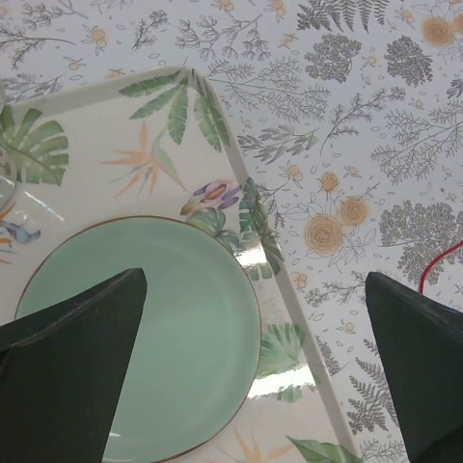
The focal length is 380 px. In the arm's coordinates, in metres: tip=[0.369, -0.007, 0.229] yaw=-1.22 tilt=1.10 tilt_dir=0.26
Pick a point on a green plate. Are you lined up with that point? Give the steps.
Green plate: at (150, 328)
Going straight down, the gripper lands at: (222, 300)
Offset right in the picture ~ -0.060 m
Offset up in the picture ~ -0.024 m
Picture right, in the arm's axes = (cos(yaw), sin(yaw)) = (cos(-1.22), sin(-1.22)) = (0.344, -0.939)
Picture up, in the arm's axes = (-sin(yaw), cos(yaw)) = (0.939, 0.344)
Move = offset right * picture right + offset up * picture up = -0.060 * (0.344, -0.939) + (-0.024) * (0.939, 0.344) = (-0.043, 0.048) m
New position = tip + move = (0.369, -0.007) + (-0.043, 0.048) = (0.326, 0.041) m
Distance to move = sqrt((-0.043)**2 + 0.048**2) = 0.064 m
Lined up (within 0.02 m)? 0.064 >= 0.02, so no
